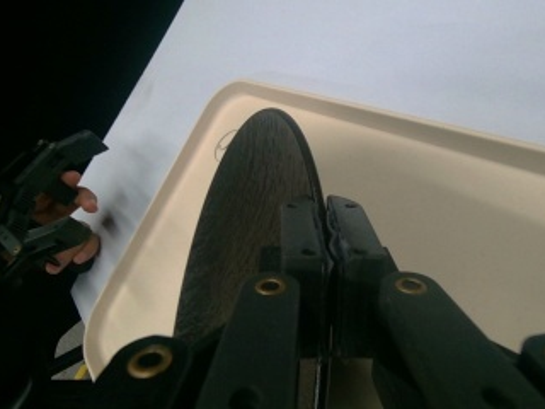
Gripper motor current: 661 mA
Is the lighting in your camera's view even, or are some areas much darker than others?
It's uneven, with a bright tabletop and a nearly black area in the upper left corner.
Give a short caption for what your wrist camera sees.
Gripper holding a dark, flat object over a cream tray
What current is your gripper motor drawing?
My gripper motor is drawing 661 mA.
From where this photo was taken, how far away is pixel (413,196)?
0.187 metres
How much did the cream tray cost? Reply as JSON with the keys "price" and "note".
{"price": null, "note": "I can't tell the price from a photo."}
